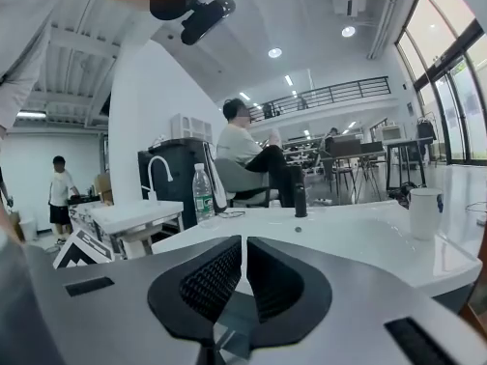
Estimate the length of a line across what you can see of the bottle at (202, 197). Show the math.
True size ≈ 19.3 cm
Edge pixels: (198, 163), (206, 219)
Apparent size = √((206 - 198)² + (219 - 163)²) = 57 px
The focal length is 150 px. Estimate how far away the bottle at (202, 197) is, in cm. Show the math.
Distance = focal length · true size / apparent size = 150 · 19.3 / 57 = 50.8 cm
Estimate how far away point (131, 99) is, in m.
1.254
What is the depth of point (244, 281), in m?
0.201
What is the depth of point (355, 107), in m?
4.460
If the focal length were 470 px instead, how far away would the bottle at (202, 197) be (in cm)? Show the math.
Distance = focal length · true size / apparent size = 470 · 19.3 / 57 = 159.1 cm
